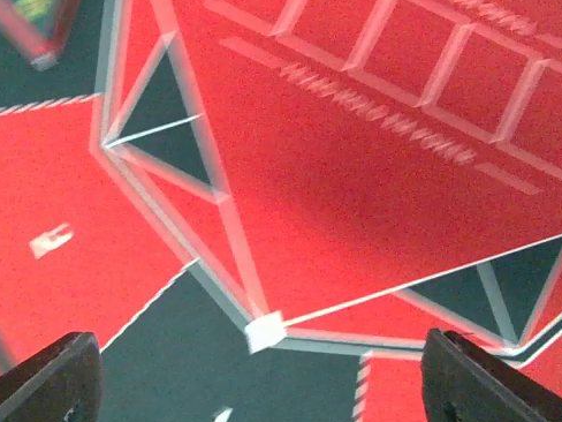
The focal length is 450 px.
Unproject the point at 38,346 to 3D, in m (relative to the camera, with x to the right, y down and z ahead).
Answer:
(-0.109, 0.061, 0.195)

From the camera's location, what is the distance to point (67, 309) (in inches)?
7.75

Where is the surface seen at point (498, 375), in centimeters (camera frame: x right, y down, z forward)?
(3.4, 2.6, 7.4)

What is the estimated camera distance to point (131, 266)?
7.83 inches

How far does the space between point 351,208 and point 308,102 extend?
2.05 inches

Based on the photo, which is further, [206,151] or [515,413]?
[206,151]

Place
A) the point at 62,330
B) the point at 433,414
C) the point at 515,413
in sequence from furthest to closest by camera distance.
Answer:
the point at 62,330 > the point at 433,414 > the point at 515,413

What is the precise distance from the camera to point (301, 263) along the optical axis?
7.96 inches

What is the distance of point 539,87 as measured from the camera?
210 millimetres

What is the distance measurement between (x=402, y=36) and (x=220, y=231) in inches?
4.83

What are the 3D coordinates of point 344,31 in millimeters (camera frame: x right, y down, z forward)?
(29, -83, 207)

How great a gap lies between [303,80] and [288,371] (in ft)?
0.43

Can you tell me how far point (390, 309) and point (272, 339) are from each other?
0.05m

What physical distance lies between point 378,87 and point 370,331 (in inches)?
4.33

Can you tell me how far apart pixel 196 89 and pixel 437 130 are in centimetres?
11.1

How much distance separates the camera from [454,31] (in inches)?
8.24

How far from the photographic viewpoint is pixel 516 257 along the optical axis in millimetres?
206

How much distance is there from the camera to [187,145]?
20.2 cm

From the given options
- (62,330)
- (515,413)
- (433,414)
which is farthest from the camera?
(62,330)

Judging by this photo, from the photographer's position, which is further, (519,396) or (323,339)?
(323,339)

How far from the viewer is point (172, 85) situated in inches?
7.99

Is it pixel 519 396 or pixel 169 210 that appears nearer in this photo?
pixel 519 396

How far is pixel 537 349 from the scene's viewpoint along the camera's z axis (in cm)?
20.5
